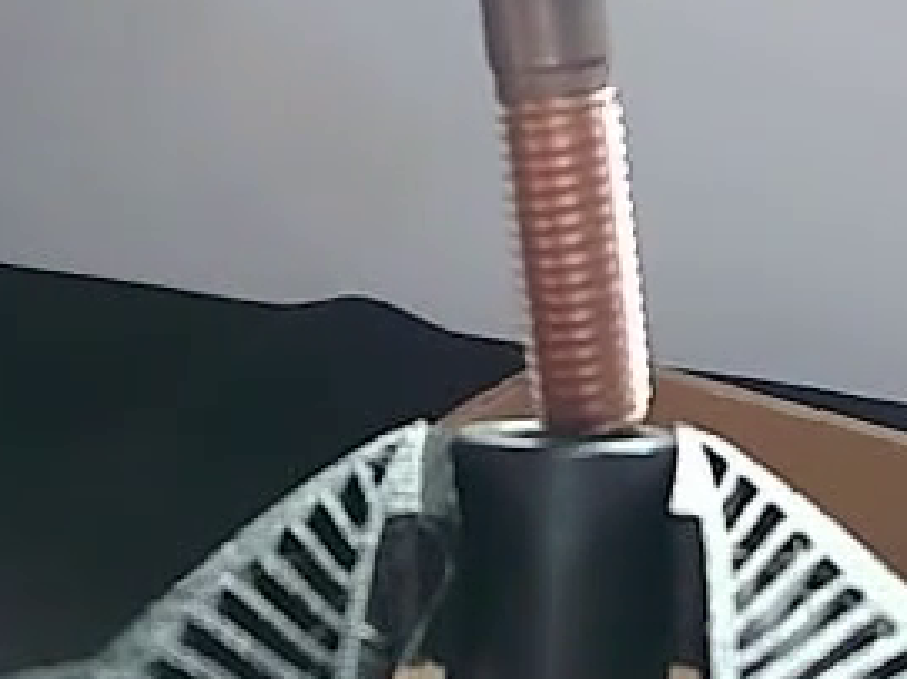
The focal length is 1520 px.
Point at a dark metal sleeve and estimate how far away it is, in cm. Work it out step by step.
Pixel: (557, 647)
Opposite edges: (445, 659), (666, 667)
Size in the image = sqrt((666 - 445)^2 + (667 - 659)^2) = 221 px
Physical size ≈ 1.9 cm
Depth = focal length * physical size / size in the image = 1520 * 1.9 / 221 = 13.1 cm
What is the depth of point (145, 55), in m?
0.583
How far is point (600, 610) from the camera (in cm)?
12.4
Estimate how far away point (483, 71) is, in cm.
53.2
